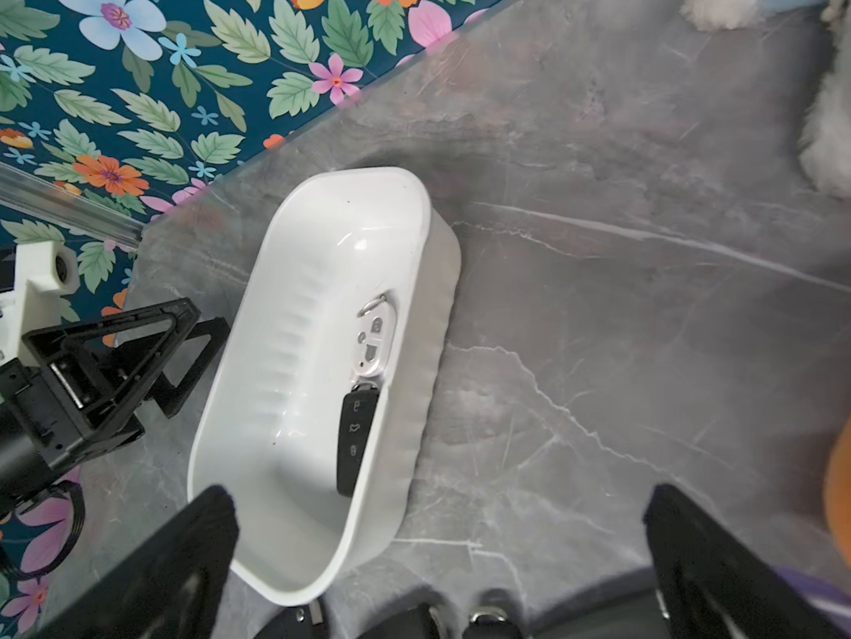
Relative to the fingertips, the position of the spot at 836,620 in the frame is lower.
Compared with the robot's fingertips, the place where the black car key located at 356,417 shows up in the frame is higher.
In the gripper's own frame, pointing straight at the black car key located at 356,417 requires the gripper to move down.
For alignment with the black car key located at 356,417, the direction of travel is left.
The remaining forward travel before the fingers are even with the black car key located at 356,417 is 14.3 cm.
